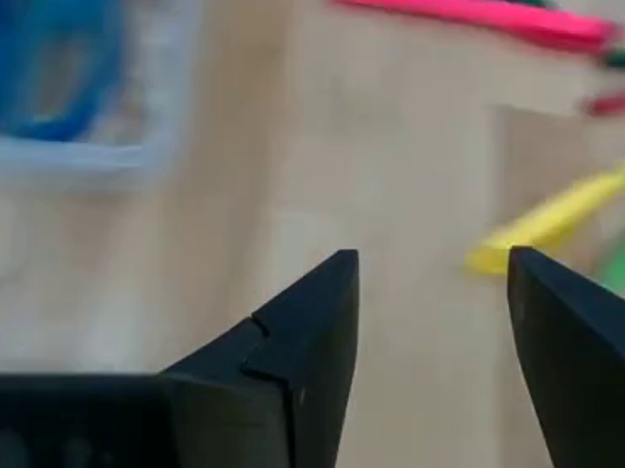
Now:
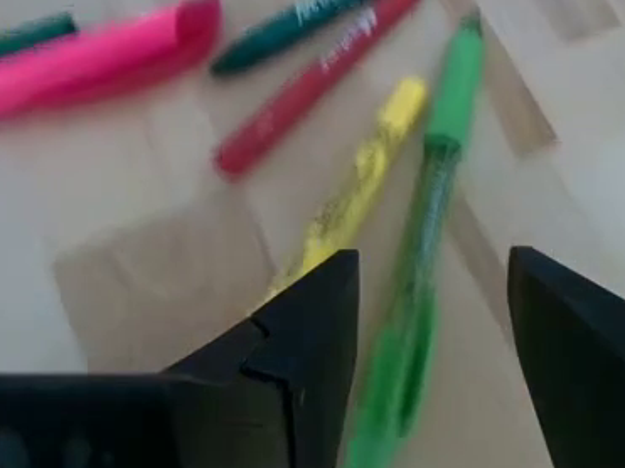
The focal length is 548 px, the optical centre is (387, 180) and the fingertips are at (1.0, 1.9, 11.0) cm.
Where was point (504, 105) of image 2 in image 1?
out of view
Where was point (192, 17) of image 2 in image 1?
[600, 29]
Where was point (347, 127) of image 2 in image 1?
out of view
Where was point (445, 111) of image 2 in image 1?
out of view
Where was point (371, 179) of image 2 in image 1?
out of view
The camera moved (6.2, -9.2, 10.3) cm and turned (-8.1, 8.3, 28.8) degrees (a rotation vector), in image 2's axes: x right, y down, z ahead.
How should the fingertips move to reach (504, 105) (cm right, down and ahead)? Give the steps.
Match in image 1: out of view, so can't triangulate
Estimated depth ≈ 16.0 cm
Right of the camera = (x − centre x) × depth ÷ focal length = (504 − 387) × 16.0 ÷ 548 = 3.4 cm
Down from the camera = (y − centre y) × depth ÷ focal length = (105 − 180) × 16.0 ÷ 548 = -2.2 cm
From the fingertips = (right, down, depth) − fingertips = (3.4, -2.2, 16.0) − (1.0, 1.9, 11.0) = (2.4, -4.1, 5.0) cm
Between the fingers? no
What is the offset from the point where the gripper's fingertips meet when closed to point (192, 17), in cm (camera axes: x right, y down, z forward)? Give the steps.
Match in image 1: (600, 29)
Lens distortion: small
With the camera's turn undone = (600, 29) rotated by (8.1, -8.3, -28.8) degrees = (407, -117)
Shift in x = 407 − 192 = 215 px
Pixels from centre = 407 − 387 = 20 px
Depth = (focal length × move right − pixels from centre × move ahead) ÷ shift = (548 × 6.2 − 20 × 10.3) ÷ 215 = (3397.6 − 206) ÷ 215 = 3191.6 ÷ 215 = 14.8 cm
Right of the camera = (x − centre x) × depth ÷ focal length = (192 − 387) × 14.8 ÷ 548 = -5.3 cm
Down from the camera = (y − centre y) × depth ÷ focal length = (17 − 180) × 14.8 ÷ 548 = -4.4 cm
From the fingertips = (right, down, depth) − fingertips = (-5.3, -4.4, 14.8) − (1.0, 1.9, 11.0) = (-6.3, -6.3, 3.8) cm
Between the fingers? no
